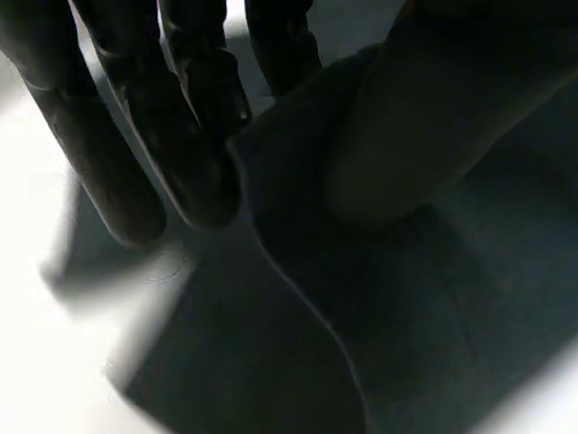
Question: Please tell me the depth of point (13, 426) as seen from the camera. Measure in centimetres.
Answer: 21.6 cm

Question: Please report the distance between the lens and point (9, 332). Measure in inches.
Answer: 10.7 in

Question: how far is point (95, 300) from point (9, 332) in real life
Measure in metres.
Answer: 0.063 m

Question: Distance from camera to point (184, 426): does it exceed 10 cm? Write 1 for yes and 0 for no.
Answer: 1

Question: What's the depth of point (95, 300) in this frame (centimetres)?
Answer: 26.1 cm

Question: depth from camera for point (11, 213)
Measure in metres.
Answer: 0.388 m

